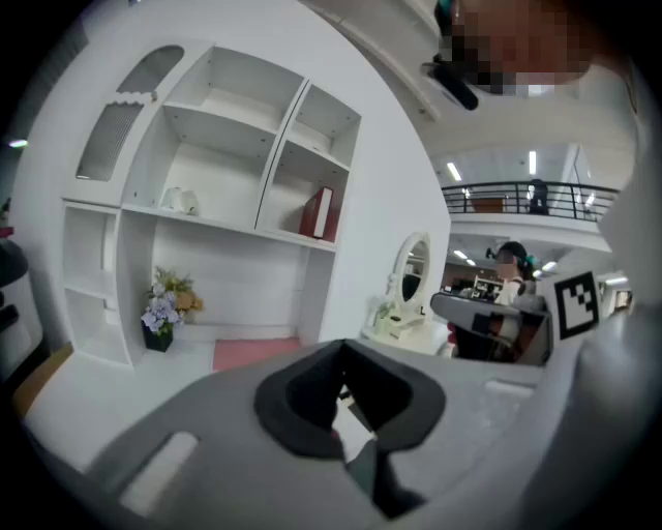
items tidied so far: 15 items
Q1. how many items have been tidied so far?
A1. 15 items have been tidied so far.

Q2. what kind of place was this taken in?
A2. a large indoor space with a balcony

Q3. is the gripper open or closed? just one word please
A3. open

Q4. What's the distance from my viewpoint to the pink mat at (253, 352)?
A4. 57.6 centimetres

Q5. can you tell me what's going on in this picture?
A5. a gripper is in front of a white desk with shelves holding flowers and a red book, with a small vanity mirror and a person off to the right.

